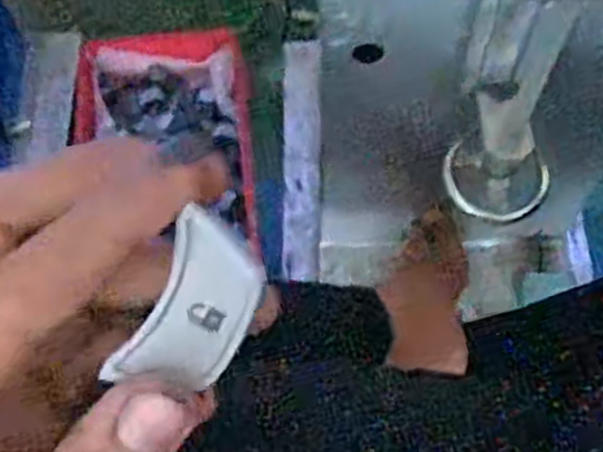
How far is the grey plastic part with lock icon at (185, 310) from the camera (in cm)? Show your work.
Endpoints: (203, 206), (112, 384)
True size: about 4.0 cm
Apparent size = sqrt((203 - 112)^2 + (384 - 206)^2) = 200 px
Focal length: about 790 px
Depth = focal length * true size / apparent size = 790 * 4.0 / 200 = 15.8 cm
